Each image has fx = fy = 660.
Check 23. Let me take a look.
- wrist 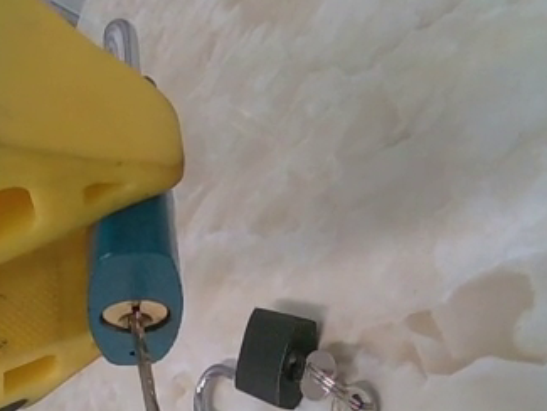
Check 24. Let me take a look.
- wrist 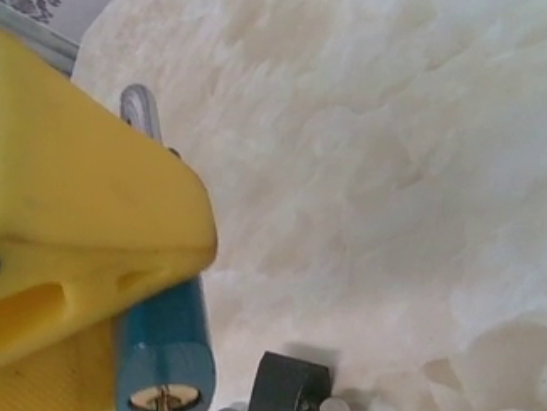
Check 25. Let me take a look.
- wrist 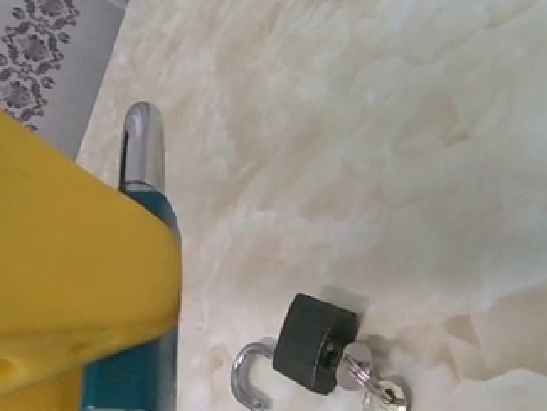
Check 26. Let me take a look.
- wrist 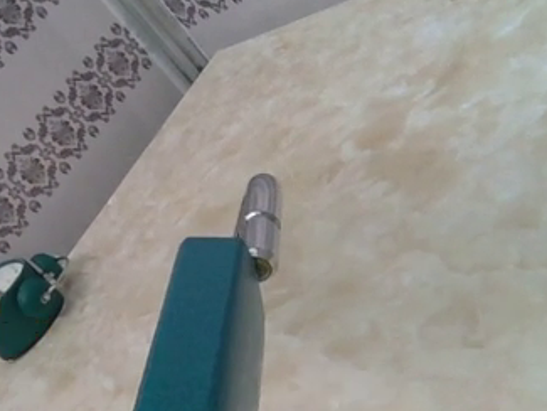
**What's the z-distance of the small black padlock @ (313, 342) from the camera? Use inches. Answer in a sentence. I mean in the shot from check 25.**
It's 9.4 inches away.

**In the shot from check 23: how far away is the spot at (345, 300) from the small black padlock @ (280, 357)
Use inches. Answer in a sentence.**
It's about 1.2 inches.

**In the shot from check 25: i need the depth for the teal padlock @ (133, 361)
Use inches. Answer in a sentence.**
It's roughly 3.5 inches from the lens.

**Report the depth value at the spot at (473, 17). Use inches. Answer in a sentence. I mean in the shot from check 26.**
It's about 19.8 inches away.

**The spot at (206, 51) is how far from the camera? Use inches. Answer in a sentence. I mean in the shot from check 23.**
It's roughly 16.1 inches from the lens.

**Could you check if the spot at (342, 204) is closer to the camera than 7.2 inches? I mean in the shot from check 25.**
No

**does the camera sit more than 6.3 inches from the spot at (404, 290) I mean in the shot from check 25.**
Yes

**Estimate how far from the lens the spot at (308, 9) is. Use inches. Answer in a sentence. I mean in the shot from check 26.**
The camera is 28.7 inches from the spot at (308, 9).

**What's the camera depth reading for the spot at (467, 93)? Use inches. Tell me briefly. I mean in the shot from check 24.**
Somewhere near 9.2 inches.

